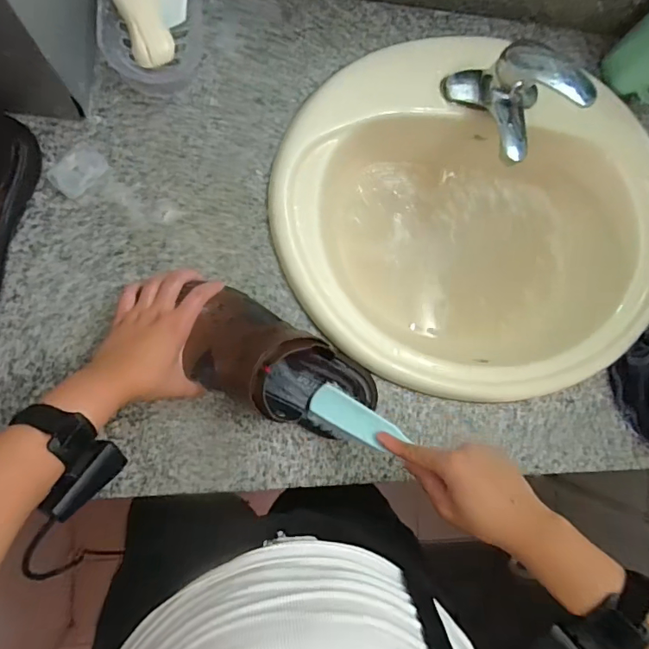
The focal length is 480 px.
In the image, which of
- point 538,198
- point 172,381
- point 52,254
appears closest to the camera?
point 172,381

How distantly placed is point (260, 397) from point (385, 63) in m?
0.44

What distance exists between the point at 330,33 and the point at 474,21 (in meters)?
0.19

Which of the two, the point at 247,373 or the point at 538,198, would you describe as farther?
the point at 538,198

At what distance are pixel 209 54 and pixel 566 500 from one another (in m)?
1.20

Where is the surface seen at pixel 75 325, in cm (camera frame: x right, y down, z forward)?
(-26.8, 0.1, 52.0)

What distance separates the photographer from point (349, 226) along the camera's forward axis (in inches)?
25.95

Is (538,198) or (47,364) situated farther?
(538,198)

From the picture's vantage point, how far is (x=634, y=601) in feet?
1.21

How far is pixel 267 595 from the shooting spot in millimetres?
336

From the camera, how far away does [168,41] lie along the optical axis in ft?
1.69

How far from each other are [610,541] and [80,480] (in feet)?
3.73

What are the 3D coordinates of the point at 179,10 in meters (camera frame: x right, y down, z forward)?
(-0.156, -0.338, 0.520)

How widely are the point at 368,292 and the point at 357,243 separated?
0.07m

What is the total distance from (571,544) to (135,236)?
51.8 cm

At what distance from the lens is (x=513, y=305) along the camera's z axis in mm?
686

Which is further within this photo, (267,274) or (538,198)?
(538,198)

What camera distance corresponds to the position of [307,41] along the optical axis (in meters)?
0.58

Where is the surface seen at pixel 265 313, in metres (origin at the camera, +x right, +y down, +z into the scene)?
(-0.064, -0.012, 0.524)

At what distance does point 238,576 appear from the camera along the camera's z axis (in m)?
0.36

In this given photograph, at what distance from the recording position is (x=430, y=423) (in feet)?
1.92

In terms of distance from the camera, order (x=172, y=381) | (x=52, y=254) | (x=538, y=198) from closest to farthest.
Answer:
(x=172, y=381), (x=52, y=254), (x=538, y=198)

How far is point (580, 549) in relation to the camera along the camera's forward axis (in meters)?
0.39
